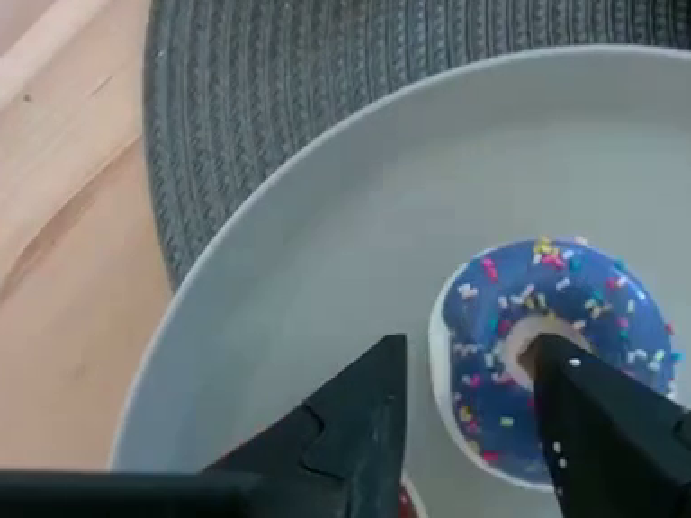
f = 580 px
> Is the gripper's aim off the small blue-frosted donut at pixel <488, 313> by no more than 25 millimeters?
Yep.
